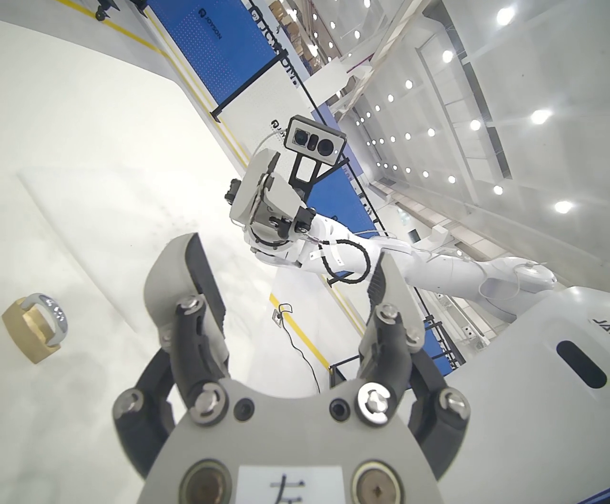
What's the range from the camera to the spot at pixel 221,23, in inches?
89.5 inches
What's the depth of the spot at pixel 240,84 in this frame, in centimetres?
252.3 centimetres
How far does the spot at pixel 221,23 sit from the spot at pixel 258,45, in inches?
18.1 inches
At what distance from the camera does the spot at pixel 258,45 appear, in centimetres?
234.9 centimetres
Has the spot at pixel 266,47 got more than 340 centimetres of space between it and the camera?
No
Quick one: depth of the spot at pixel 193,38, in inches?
92.4 inches
